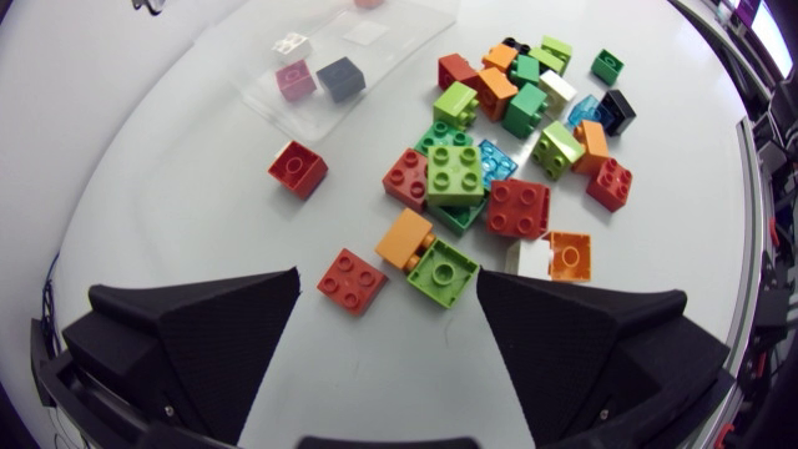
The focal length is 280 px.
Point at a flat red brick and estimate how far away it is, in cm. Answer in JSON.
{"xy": [350, 280], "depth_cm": 16.6}
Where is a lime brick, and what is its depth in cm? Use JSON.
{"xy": [442, 267], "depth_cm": 16.3}
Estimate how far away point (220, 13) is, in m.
0.090
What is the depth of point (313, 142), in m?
0.229
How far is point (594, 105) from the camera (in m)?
0.185
